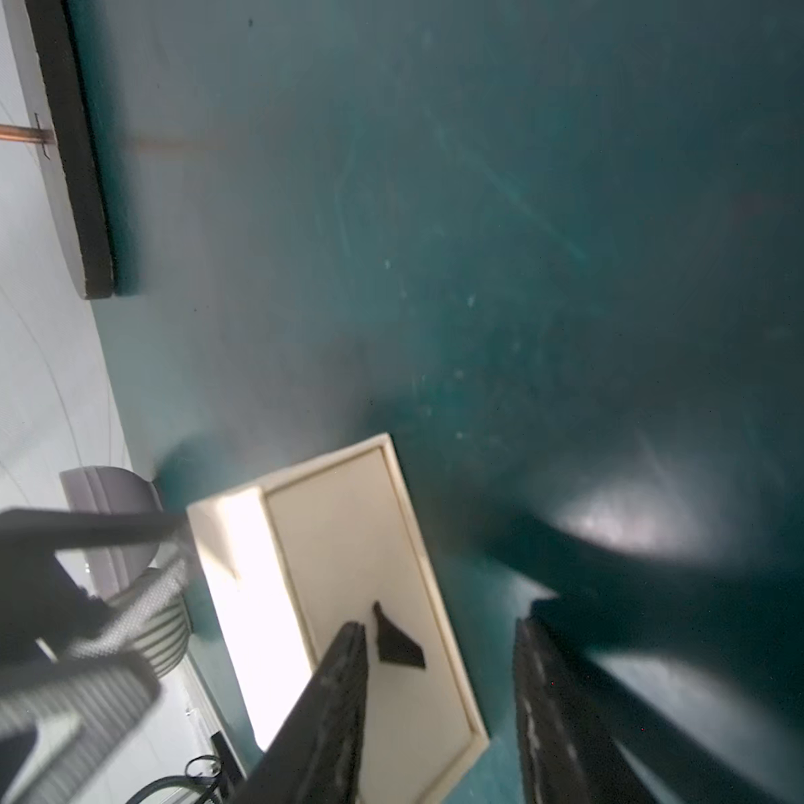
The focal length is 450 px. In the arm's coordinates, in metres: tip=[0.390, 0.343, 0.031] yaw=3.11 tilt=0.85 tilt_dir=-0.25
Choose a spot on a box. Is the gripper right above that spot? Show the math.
Box: at (354, 543)
Spot straight below the gripper: (485, 608)
Error right in the picture ≈ -0.021 m
Error up in the picture ≈ 0.015 m
Picture right, in the arm's axes = (cos(yaw), sin(yaw)) = (cos(3.11), sin(3.11)) = (-1.000, 0.032)
Picture up, in the arm's axes = (-sin(yaw), cos(yaw)) = (-0.032, -1.000)
Move = error right × picture right + error up × picture up = -0.021 × (-1.000, 0.032) + 0.015 × (-0.032, -1.000) = (0.021, -0.016) m
Target = tip + move = (0.390, 0.343) + (0.021, -0.016) = (0.411, 0.327) m
Length of the move = √(0.021² + (-0.016)²) = 0.026 m
Lined up (within 0.02 m)? 0.026 ≥ 0.02, so no
